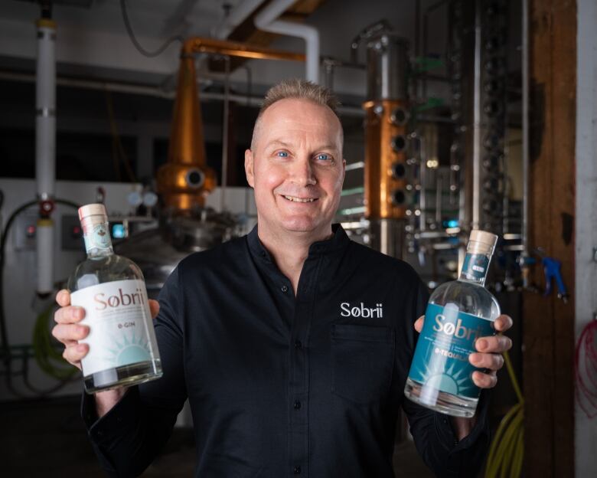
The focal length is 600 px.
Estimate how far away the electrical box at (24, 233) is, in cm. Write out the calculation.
Edge pixels: (28, 210), (25, 251)
Real span ≈ 33.6 cm
Span in the image = sqrt((28 - 25)^2 + (251 - 210)^2) = 41 px
Depth = focal length * real span / span in the image = 600 * 33.6 / 41 = 491.7 cm
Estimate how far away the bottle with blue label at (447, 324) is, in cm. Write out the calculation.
Edge pixels: (482, 230), (436, 411)
Real span ≈ 29.7 cm
Span in the image = sqrt((482 - 436)^2 + (411 - 230)^2) = 187 px
Depth = focal length * real span / span in the image = 600 * 29.7 / 187 = 95.3 cm
